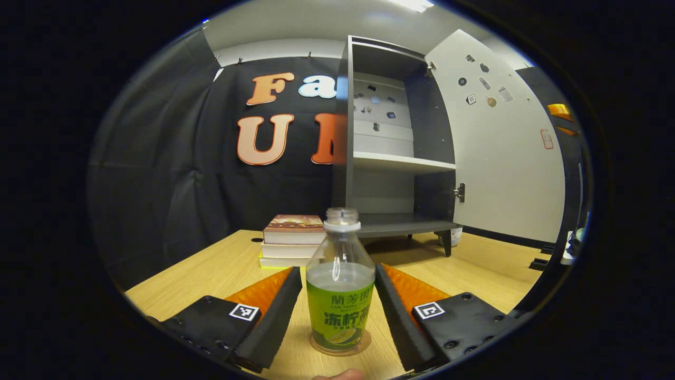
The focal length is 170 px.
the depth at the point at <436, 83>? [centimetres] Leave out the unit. 15.5
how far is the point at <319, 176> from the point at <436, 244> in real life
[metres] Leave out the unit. 0.227
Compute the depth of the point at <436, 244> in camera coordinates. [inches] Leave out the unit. 8.1
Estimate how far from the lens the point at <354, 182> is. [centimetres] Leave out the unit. 23.0
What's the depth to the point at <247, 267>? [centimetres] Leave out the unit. 13.7
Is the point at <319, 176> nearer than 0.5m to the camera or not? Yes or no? yes
